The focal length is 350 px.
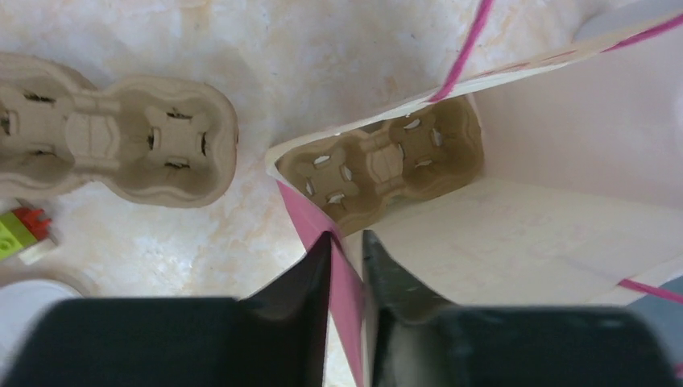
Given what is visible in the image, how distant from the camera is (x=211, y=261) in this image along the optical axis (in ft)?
1.242

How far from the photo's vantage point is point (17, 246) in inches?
11.59

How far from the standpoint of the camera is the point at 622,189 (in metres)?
0.235

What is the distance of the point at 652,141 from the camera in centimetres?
20.7

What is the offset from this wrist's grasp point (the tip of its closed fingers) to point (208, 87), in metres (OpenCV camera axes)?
(-0.112, -0.104, 0.129)

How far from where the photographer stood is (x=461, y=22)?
391 millimetres

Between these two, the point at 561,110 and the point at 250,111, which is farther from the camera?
the point at 250,111

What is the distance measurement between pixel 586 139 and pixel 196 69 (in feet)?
1.129

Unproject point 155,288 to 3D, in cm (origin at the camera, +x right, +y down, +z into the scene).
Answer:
(-20.6, 10.1, 37.1)

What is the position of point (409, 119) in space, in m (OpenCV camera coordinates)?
(0.069, -0.082, 0.387)

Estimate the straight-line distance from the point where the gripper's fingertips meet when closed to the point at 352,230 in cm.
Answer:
21.6

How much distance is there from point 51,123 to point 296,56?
0.741ft

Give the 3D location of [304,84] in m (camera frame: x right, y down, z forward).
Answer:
(-0.045, -0.115, 0.366)

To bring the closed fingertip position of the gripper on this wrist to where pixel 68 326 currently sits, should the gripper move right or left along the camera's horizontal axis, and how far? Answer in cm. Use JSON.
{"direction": "left", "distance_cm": 2.6}

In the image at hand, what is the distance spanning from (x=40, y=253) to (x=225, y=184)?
0.195 meters

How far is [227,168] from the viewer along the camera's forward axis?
0.294 meters

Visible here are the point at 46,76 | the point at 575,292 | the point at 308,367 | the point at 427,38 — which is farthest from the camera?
the point at 427,38

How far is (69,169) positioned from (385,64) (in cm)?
31.3

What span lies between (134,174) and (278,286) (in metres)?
0.268

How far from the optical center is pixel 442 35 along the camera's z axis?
38.8 centimetres

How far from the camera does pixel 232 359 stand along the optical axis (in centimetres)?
3.3

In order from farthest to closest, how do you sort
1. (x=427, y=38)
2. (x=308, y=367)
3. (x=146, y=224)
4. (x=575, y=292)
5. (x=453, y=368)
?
(x=427, y=38), (x=146, y=224), (x=575, y=292), (x=308, y=367), (x=453, y=368)

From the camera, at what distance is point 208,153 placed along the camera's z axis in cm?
31.4

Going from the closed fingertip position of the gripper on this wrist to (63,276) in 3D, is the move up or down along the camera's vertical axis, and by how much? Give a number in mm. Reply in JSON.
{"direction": "down", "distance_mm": 65}

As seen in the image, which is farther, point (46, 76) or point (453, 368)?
point (46, 76)

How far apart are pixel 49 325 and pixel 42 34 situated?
0.400 meters
